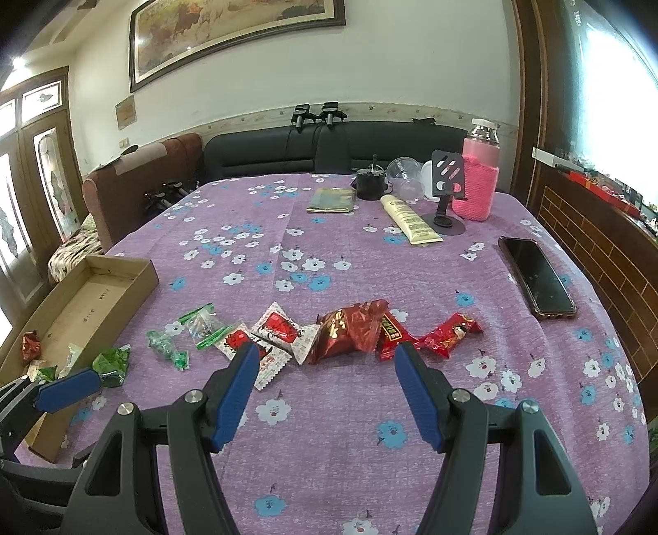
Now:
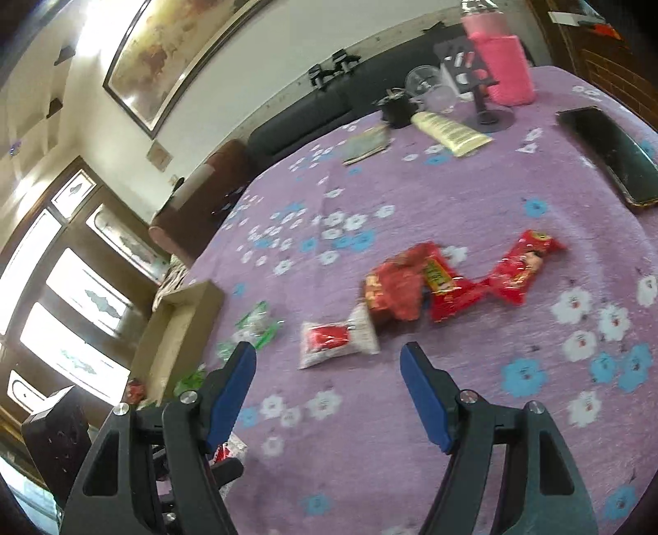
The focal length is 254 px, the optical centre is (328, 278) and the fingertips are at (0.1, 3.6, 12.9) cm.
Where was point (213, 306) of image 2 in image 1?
[146, 289]
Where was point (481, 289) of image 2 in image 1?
[419, 344]
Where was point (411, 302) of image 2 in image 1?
[369, 340]
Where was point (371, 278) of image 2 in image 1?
[338, 314]
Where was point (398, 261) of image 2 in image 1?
[364, 307]
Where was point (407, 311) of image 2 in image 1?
[366, 346]
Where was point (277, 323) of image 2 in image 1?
[225, 328]
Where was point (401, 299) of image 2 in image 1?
[362, 335]
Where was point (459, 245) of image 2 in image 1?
[402, 310]
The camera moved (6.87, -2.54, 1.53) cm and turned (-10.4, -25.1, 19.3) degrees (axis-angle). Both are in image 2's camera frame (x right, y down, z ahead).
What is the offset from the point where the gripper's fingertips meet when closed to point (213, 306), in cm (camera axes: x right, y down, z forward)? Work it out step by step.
Match in image 1: (146, 289)
Lens distortion: too large to triangulate
Depth by eye ≈ 33.4 cm
Right of the camera ≈ -16.4 cm
Down from the camera ≈ 4.0 cm
From the fingertips = (right, down, depth) − fingertips = (-16.4, 4.0, 33.4) − (0.1, 3.6, 12.9) = (-16.5, 0.4, 20.5) cm
Between the fingers? no
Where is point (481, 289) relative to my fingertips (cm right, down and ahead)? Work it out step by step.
Match in image 1: (419, 344)
Lens distortion: large, but it mostly cancels out here
With the camera's turn undone = (419, 344) rotated by (10.4, 25.1, -19.3) degrees = (590, 244)
Disparity in x = 590 − 481 = 109 px
Pixels from centre = 590 − 328 = 262 px
Depth = (focal length × move right − pixels from centre × move ahead) / disparity = (254 × 6.87 − 262 × 1.53) / 109 = (1744.98 − 400.86) / 109 = 1344.12 / 109 = 12.3 cm
Right of the camera ≈ 8.6 cm
Down from the camera ≈ 0.6 cm
From the fingertips = (right, down, depth) − fingertips = (8.6, 0.6, 12.3) − (0.1, 3.6, 12.9) = (8.5, -3.0, -0.6) cm
Between the fingers? no
